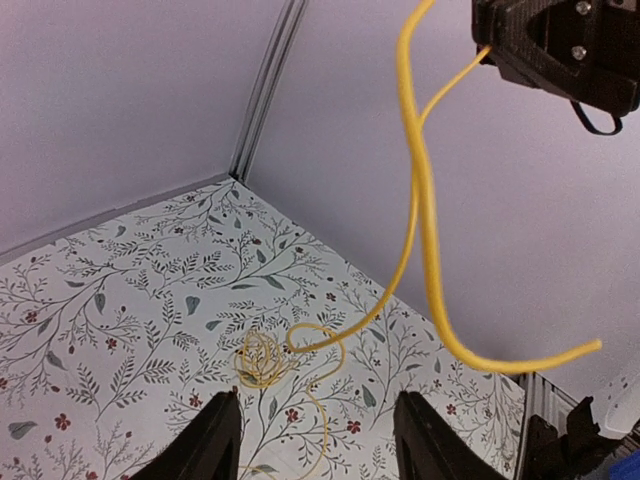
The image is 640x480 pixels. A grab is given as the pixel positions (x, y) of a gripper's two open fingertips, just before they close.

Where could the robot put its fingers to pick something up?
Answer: [[361, 311], [377, 325]]

